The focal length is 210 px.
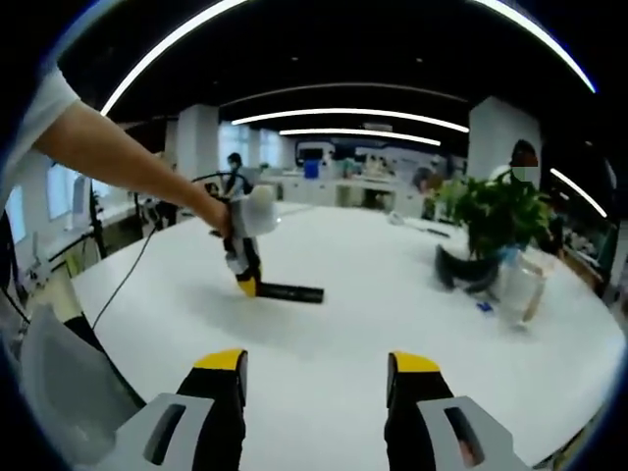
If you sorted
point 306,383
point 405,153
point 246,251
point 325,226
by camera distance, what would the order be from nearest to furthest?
point 306,383, point 246,251, point 325,226, point 405,153

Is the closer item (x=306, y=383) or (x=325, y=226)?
(x=306, y=383)

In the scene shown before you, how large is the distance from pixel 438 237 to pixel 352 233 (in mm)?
373

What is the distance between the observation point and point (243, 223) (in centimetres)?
30.4

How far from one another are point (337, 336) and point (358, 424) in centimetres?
15.0

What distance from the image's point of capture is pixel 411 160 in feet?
11.06

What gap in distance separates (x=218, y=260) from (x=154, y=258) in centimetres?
24.1

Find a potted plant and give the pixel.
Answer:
(496, 221)

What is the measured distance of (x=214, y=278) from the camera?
44.1 cm

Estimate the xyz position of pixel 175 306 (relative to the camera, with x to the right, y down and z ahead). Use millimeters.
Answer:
(-276, 108, 334)

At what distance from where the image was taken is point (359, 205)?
10.324ft

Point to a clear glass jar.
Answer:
[518,285]

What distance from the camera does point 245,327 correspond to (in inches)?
12.30

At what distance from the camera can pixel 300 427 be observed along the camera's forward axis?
0.549 ft

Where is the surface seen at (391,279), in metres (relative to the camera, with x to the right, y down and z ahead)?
(0.178, 0.064, 0.463)

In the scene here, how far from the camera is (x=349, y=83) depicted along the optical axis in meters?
2.48

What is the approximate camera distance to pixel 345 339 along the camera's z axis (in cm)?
30.0

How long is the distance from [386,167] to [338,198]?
4.993 feet

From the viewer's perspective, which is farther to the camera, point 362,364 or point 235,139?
point 235,139
